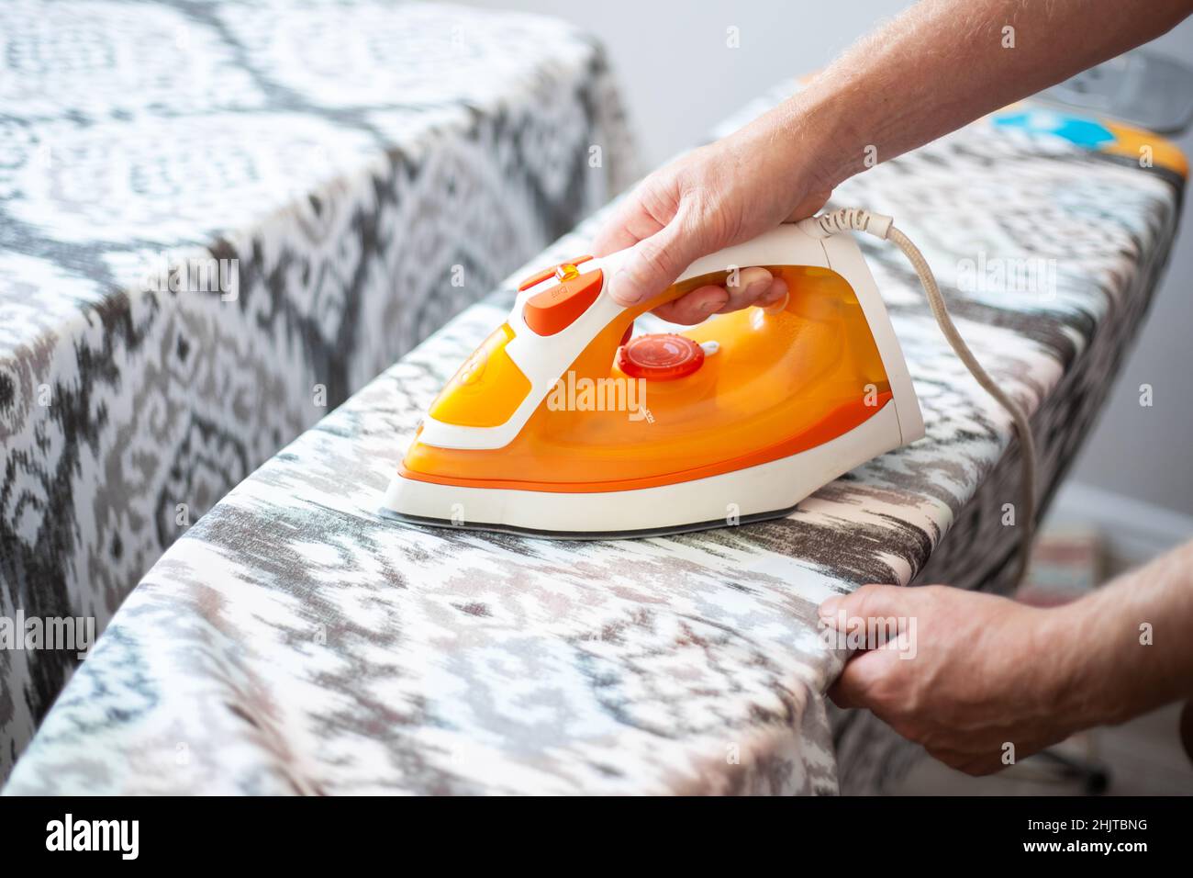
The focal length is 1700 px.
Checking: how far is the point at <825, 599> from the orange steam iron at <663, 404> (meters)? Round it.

0.13 meters.

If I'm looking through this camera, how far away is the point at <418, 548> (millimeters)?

825 millimeters.

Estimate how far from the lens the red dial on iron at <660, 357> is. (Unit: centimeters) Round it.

87 centimeters.

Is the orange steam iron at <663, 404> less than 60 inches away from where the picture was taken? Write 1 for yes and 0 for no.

1

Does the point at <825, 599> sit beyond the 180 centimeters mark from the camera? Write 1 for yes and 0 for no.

0

